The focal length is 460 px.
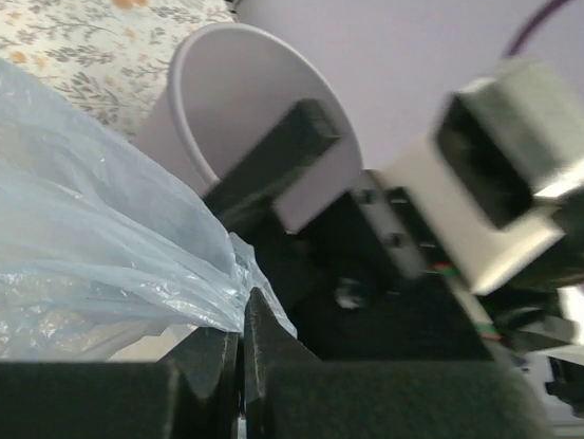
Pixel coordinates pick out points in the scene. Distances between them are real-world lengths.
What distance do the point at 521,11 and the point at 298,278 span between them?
2.255 ft

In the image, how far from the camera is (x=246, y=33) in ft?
1.597

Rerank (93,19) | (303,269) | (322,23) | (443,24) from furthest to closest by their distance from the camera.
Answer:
1. (322,23)
2. (443,24)
3. (93,19)
4. (303,269)

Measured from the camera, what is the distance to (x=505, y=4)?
709 millimetres

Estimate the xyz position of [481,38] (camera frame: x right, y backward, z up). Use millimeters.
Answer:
(292, -740, 281)

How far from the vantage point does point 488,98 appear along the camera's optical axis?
0.134 meters

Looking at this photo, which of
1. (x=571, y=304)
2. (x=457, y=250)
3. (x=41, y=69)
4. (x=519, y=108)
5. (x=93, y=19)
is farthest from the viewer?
(x=93, y=19)

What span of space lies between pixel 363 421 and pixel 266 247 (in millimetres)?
170

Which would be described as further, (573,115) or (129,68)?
(129,68)

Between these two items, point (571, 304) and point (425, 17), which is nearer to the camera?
point (571, 304)

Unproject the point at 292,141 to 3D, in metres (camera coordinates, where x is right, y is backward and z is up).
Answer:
(-0.001, -0.174, 0.029)

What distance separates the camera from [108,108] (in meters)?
0.648

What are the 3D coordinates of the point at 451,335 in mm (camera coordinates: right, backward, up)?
(54, -159, -40)

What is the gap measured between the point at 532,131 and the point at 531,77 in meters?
0.017

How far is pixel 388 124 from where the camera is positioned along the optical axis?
86.7 cm

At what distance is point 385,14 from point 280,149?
0.740m

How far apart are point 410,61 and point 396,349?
0.735 m

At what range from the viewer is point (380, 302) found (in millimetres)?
175

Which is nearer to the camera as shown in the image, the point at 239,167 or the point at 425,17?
the point at 239,167

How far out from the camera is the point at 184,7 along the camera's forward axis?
845 mm

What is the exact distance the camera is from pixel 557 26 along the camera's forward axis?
0.680m

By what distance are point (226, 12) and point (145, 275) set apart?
35.37 inches

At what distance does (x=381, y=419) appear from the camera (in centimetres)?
3.2
